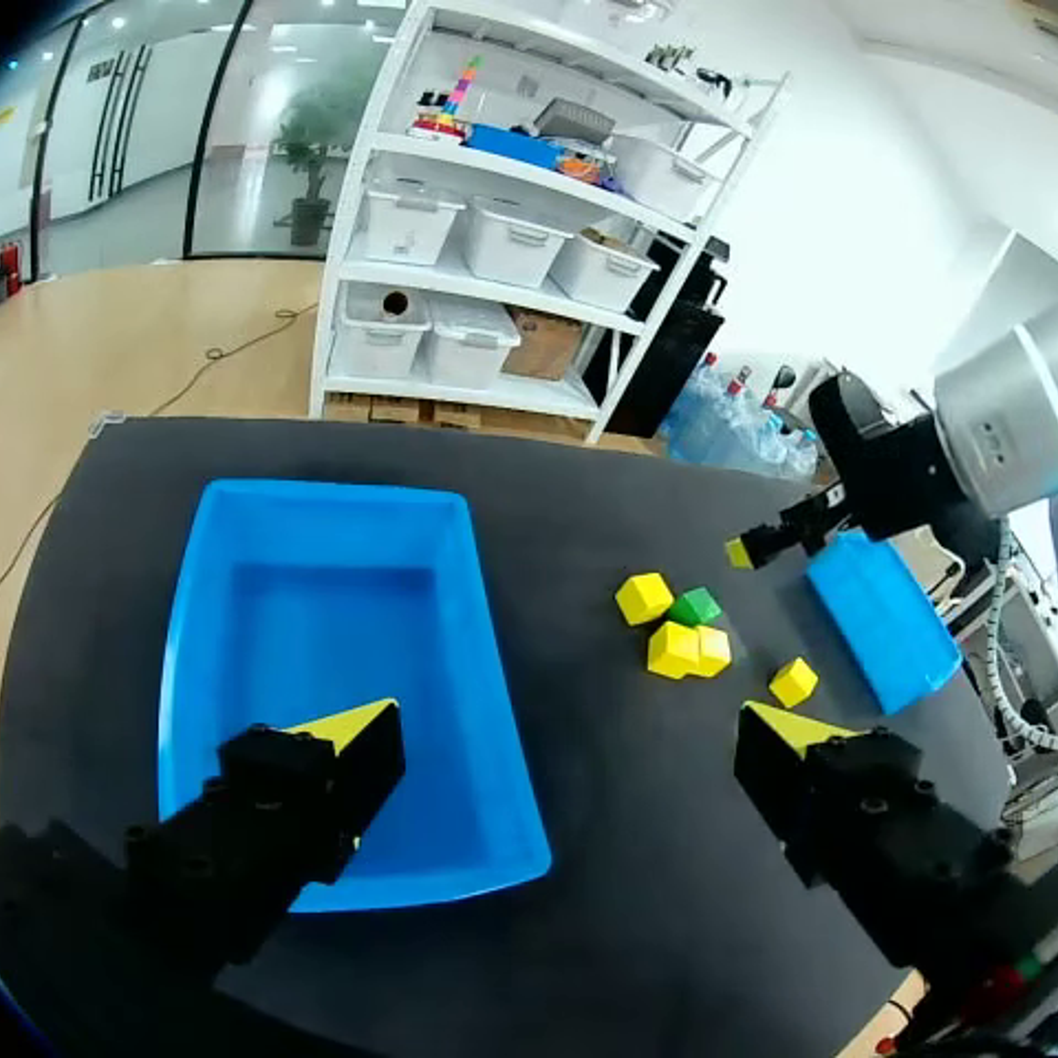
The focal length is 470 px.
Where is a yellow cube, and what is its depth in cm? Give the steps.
Pixel: (642, 596)
Opposite edges: (620, 609), (667, 585)
Size in the image = sqrt((667 - 620)^2 + (609 - 585)^2) = 53 px
True size: about 4.4 cm
Distance from the camera = focal length * true size / size in the image = 470 * 4.4 / 53 = 39.0 cm
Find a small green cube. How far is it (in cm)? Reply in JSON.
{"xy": [695, 607], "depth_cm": 37.8}
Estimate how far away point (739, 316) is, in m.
2.18
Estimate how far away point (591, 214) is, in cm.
155.4
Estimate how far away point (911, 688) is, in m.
0.40
